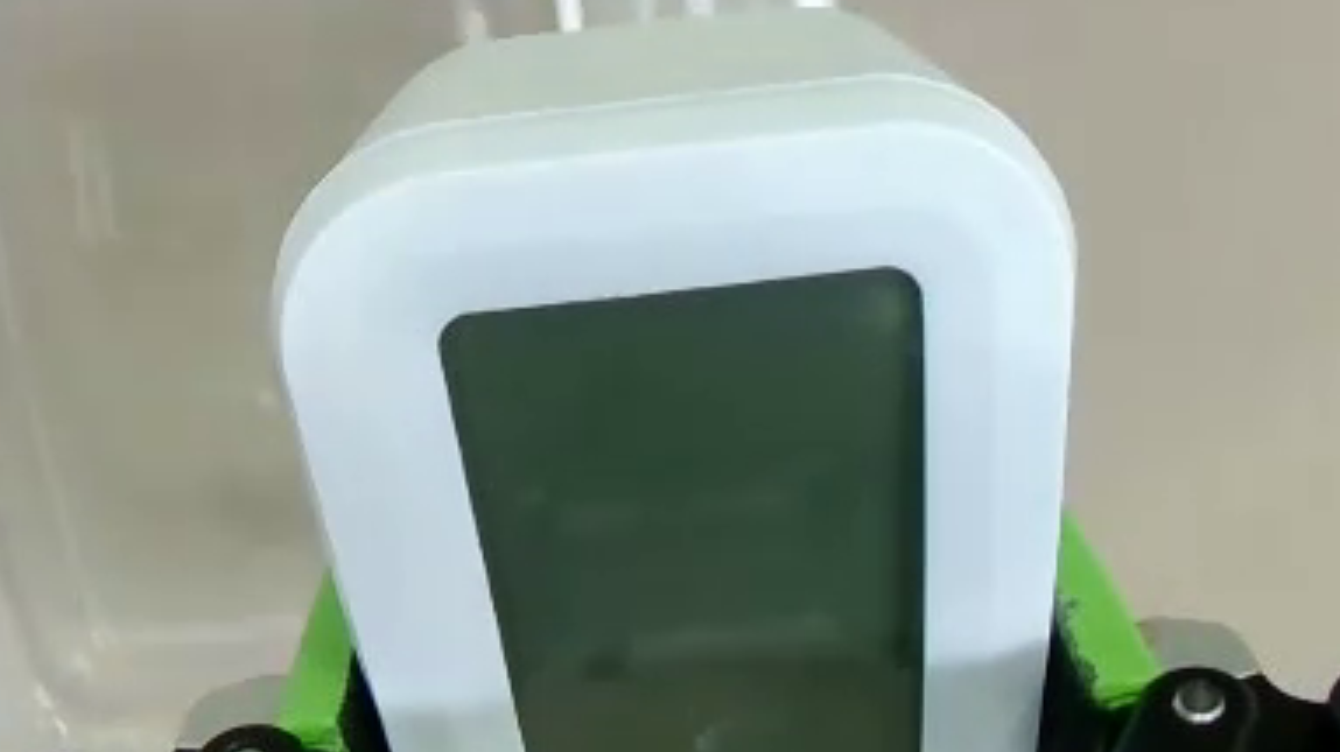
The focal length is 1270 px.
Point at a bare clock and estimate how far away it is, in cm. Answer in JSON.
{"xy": [690, 487], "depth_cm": 10.7}
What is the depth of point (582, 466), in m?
0.11
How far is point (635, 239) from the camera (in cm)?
9.9
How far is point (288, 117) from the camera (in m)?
0.29
